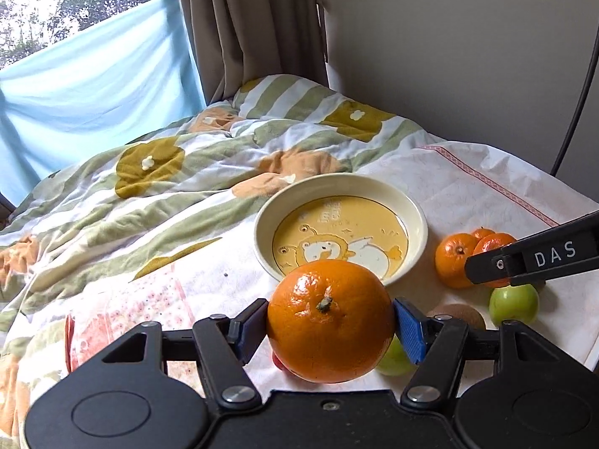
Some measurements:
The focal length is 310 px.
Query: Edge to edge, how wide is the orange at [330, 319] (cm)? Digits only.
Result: 5.5
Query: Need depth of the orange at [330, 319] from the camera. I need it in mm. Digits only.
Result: 120
